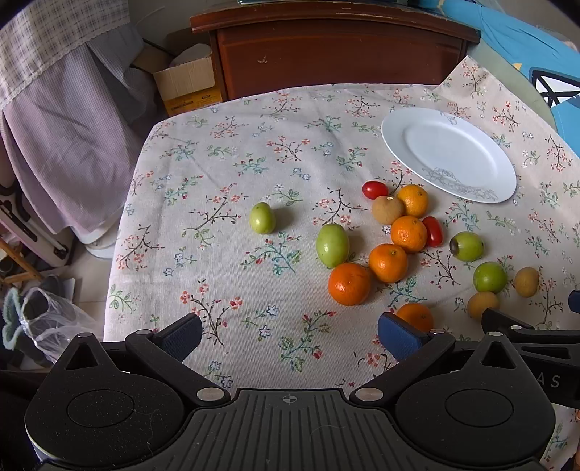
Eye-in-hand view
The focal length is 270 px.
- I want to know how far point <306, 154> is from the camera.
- roughly 304 millimeters
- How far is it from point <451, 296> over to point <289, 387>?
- roughly 153 millimeters
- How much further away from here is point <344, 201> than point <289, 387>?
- roughly 90 millimeters
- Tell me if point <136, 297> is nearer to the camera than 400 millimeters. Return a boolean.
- true
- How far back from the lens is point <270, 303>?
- roughly 209 millimeters
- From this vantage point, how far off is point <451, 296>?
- roughly 200 millimeters
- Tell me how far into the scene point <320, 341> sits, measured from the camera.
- roughly 189 millimeters
